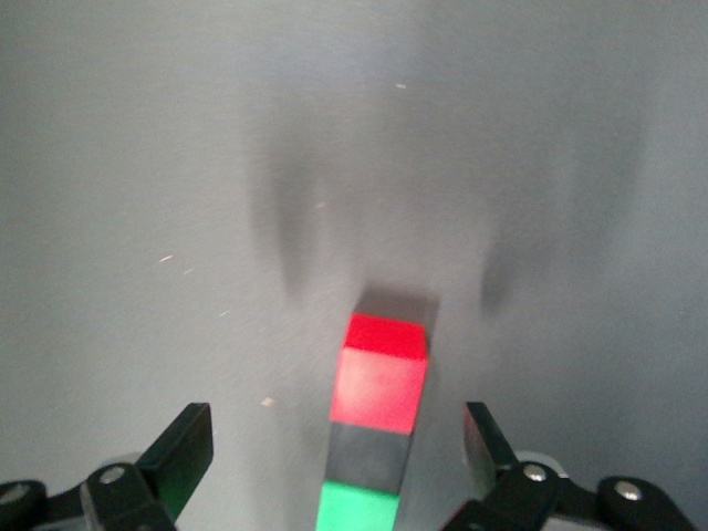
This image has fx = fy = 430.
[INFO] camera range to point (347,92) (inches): 7.2
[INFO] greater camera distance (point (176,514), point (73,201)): point (73,201)
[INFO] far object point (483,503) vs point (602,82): point (602,82)
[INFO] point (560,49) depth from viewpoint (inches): 6.8
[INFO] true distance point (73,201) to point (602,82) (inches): 9.7
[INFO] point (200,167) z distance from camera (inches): 7.8
